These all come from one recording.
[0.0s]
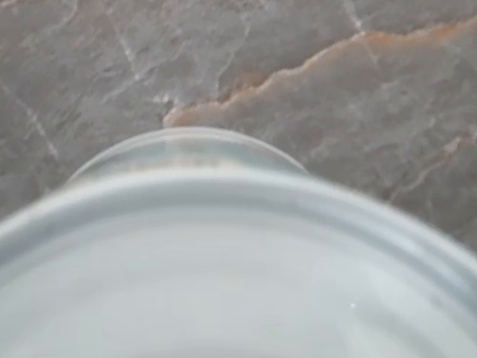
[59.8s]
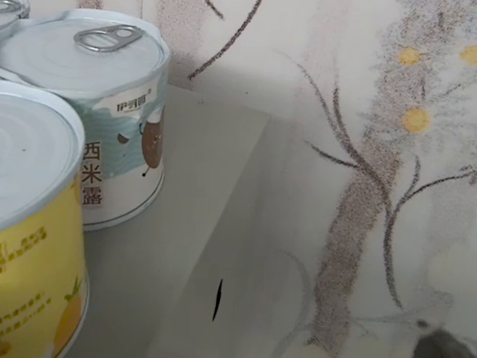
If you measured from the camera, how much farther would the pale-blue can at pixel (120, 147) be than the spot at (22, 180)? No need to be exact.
by 2 inches

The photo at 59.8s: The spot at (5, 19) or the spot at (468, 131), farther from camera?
It would be the spot at (468, 131).

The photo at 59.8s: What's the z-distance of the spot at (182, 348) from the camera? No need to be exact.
About 9 inches from the camera.

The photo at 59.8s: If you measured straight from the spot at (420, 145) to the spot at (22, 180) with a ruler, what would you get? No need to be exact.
The distance is about 14 inches.

